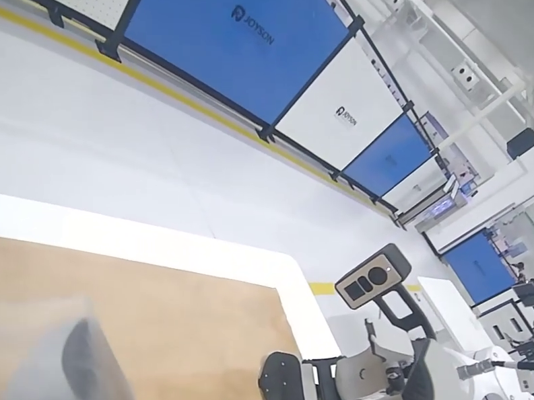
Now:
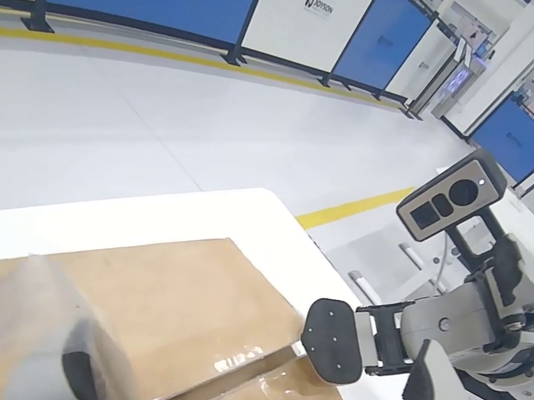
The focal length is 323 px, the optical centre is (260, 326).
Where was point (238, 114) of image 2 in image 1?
[257, 182]
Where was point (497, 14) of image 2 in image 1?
[486, 162]
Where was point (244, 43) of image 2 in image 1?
[277, 126]
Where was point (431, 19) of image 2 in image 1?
[432, 153]
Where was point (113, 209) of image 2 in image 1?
[179, 238]
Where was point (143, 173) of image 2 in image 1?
[166, 205]
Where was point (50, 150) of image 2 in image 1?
[90, 161]
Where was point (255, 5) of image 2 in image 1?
[295, 100]
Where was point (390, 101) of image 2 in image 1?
[383, 207]
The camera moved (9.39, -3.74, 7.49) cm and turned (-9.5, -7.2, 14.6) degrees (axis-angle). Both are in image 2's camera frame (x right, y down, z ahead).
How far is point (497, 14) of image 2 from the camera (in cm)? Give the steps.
In image 1: (486, 162)
Lens distortion: too large to triangulate
Depth by eye: about 379.9 cm
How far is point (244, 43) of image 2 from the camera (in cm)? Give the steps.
In image 1: (277, 126)
Lens distortion: too large to triangulate
Depth by eye: about 240.9 cm
